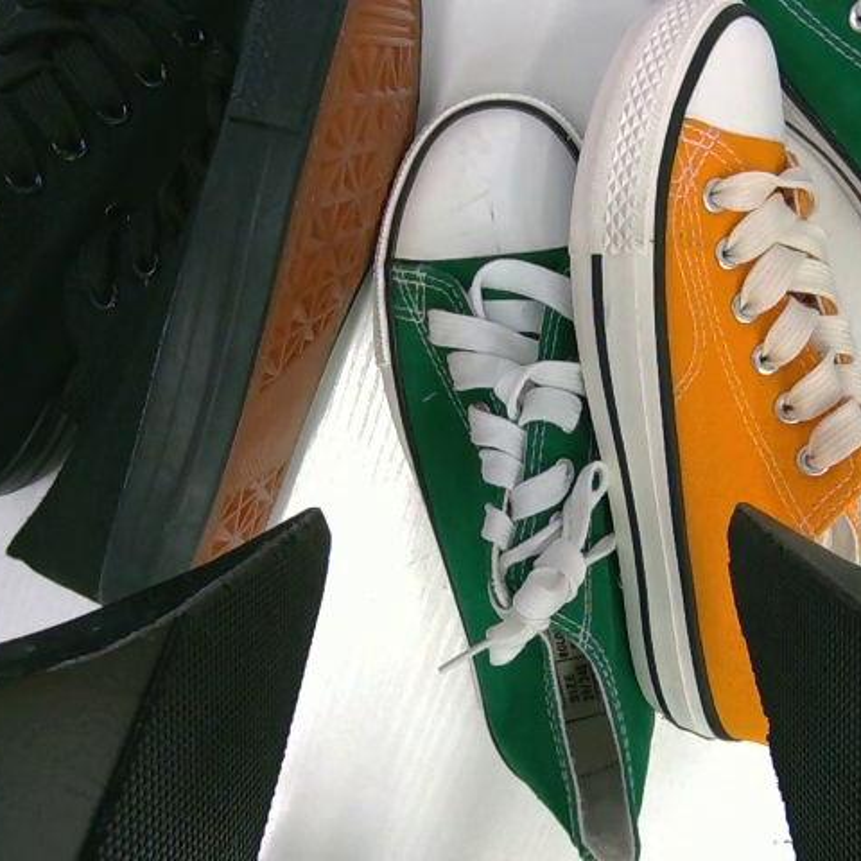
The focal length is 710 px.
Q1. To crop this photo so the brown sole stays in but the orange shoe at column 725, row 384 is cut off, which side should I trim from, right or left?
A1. Right

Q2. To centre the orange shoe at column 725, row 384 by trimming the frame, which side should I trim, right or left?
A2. Left

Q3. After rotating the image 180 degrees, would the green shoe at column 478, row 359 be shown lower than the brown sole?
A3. No

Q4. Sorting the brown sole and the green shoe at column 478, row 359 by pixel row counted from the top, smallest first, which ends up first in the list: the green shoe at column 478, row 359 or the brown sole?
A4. The brown sole

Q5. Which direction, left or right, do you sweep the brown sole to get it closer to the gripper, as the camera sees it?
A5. Right

